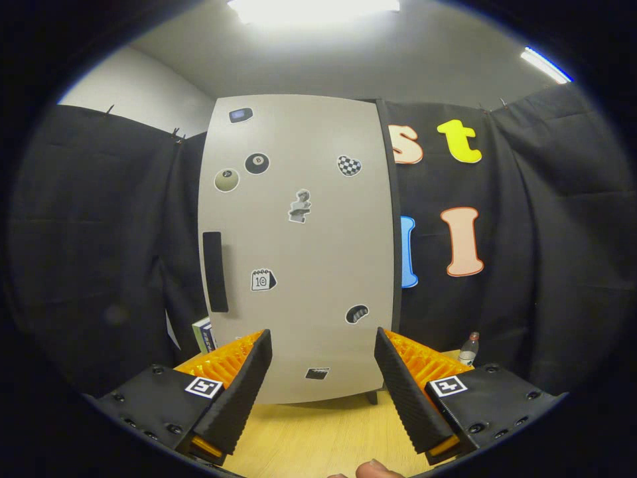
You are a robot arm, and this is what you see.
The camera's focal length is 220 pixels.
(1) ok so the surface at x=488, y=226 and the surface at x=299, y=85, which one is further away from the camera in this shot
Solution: The surface at x=299, y=85 is further away.
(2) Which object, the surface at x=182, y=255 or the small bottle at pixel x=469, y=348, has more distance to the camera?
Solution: The surface at x=182, y=255 sits farther back.
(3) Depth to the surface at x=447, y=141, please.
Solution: Its depth is about 30.7 in.
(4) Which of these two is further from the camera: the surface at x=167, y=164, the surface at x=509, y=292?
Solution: The surface at x=167, y=164, it's more distant.
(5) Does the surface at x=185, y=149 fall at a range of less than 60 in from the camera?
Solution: yes
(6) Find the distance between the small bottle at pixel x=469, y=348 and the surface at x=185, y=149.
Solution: ~63.1 in
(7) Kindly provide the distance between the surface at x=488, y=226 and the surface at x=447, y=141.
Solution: 18.9 in or so.
